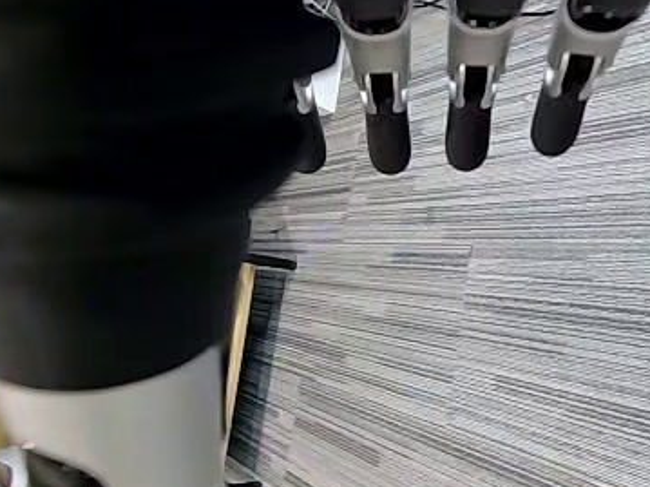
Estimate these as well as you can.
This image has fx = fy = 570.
Measured from the camera, the spot at 261,402 is 125.7 centimetres away.
In the depth comparison of the spot at 603,40 and the spot at 341,294, the closer one is the spot at 603,40.
Comparing the spot at 191,270 and the spot at 497,263, the more distant object is the spot at 497,263.
In this image, the depth of the spot at 292,366 is roughly 118.4 centimetres.
The spot at 22,176 is at a depth of 4.7 centimetres.
